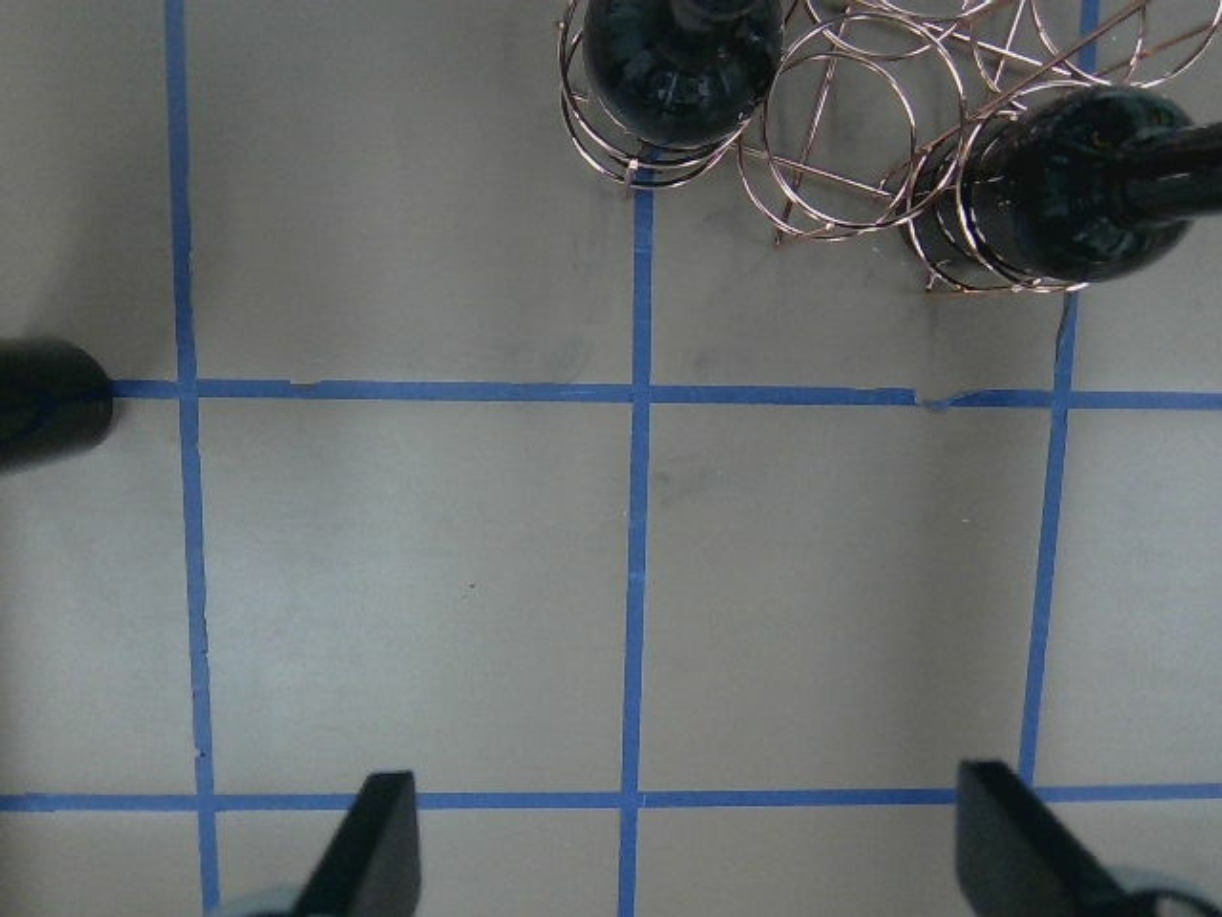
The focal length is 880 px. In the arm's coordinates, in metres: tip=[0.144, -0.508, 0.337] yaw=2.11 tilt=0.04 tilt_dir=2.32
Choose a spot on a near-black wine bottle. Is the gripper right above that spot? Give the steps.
Near-black wine bottle: pixel (680, 71)
Going straight down, the gripper lands at: (615, 512)
Gap right in the image ≈ 0.018 m
Gap up in the image ≈ 0.174 m
Image right, in the arm's axes = (cos(yaw), sin(yaw)) = (cos(2.11), sin(2.11)) = (-0.513, 0.858)
Image up, in the arm's axes = (-sin(yaw), cos(yaw)) = (-0.858, -0.513)
Move = gap right × image right + gap up × image up = 0.018 × (-0.513, 0.858) + 0.174 × (-0.858, -0.513) = (-0.159, -0.074) m
New position = tip + move = (0.144, -0.508) + (-0.159, -0.074) = (-0.015, -0.582) m
Distance to move = √((-0.159)² + (-0.074)²) = 0.175 m
Lined up (within 0.02 m)? 0.175 ≥ 0.02, so no
